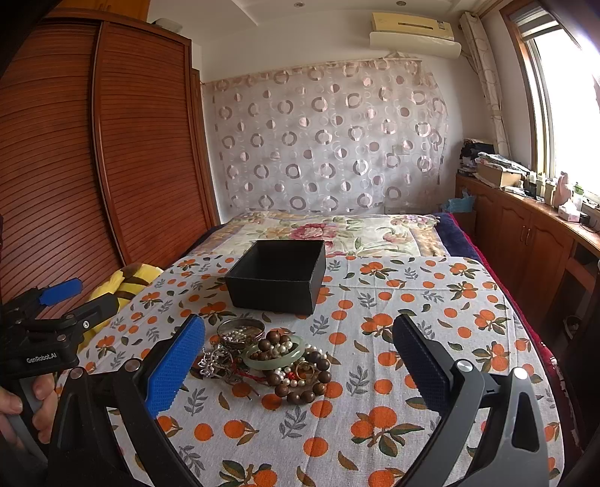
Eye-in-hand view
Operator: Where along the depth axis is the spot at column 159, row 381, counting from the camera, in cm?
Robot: ~6.1 cm
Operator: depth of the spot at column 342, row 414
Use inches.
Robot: ~6.9 in
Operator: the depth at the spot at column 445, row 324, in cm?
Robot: ~25.0 cm
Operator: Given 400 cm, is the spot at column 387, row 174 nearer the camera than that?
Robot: yes
